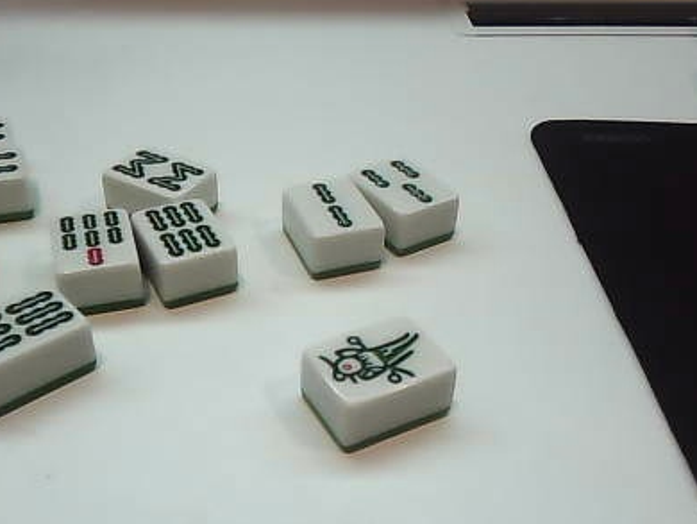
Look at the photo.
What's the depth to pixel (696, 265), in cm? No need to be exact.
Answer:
About 36 cm.
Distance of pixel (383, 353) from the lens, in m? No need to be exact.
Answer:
About 0.27 m.
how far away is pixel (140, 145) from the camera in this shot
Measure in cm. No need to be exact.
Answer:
About 43 cm.
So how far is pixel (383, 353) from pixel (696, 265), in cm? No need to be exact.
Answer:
About 16 cm.
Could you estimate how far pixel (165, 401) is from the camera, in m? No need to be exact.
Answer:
About 0.28 m.
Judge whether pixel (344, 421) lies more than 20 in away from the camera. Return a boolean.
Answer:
False
